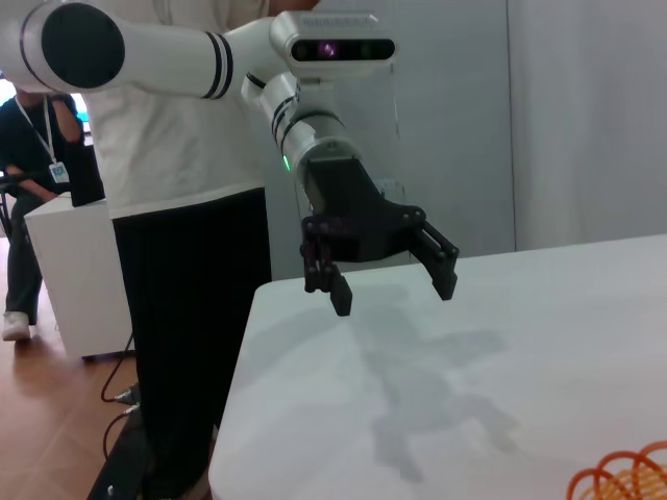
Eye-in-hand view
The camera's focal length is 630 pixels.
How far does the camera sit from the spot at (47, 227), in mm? Approximately 2187 mm
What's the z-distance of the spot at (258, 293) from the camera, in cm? Approximately 78.8 cm
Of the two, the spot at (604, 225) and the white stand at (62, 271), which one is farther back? The white stand at (62, 271)
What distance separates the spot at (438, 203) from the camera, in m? Approximately 2.000 m
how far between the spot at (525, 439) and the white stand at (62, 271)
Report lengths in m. Approximately 2.090 m
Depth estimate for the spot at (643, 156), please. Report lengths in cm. Approximately 111.4 cm
